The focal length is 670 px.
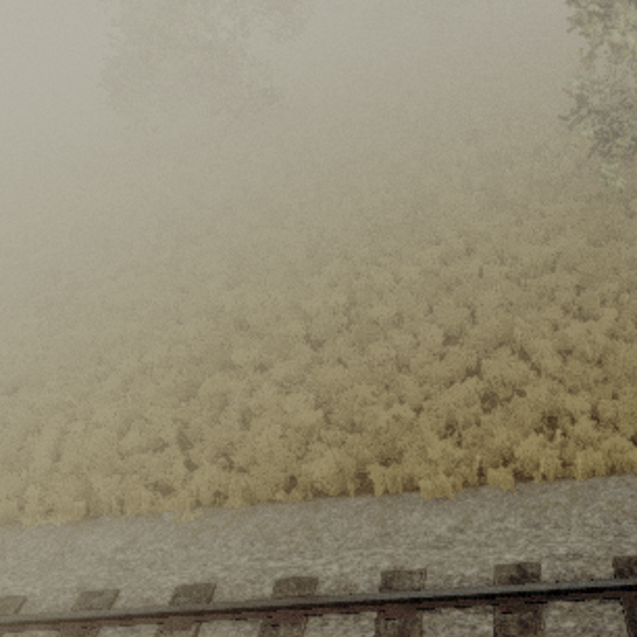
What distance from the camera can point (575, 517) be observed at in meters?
8.14

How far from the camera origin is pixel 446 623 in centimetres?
733

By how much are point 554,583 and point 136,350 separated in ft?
36.0

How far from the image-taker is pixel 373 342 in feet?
45.8

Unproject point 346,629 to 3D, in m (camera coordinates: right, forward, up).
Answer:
(0.36, 7.71, -3.63)

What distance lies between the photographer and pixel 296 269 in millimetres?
17294

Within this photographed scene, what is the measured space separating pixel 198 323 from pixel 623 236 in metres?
9.95

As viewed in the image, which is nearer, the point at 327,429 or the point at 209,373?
the point at 327,429

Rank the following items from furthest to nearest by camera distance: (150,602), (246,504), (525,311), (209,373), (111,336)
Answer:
(111,336), (209,373), (525,311), (246,504), (150,602)

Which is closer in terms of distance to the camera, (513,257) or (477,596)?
(477,596)

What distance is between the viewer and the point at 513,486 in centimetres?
889

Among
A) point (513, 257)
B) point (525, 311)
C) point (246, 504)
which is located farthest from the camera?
point (513, 257)

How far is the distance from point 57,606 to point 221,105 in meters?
25.7

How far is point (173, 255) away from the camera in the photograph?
21849 millimetres

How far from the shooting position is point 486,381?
11.9 metres

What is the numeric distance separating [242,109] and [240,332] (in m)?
18.6

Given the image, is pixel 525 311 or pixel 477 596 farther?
pixel 525 311

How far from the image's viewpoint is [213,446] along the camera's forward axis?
12401 millimetres

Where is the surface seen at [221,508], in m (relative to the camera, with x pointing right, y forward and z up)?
(-1.41, 10.61, -2.95)

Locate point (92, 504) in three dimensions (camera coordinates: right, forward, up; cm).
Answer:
(-364, 1188, -312)

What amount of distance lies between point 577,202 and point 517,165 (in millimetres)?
4280

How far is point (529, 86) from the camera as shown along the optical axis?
2770 centimetres

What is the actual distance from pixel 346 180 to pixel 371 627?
1692 centimetres
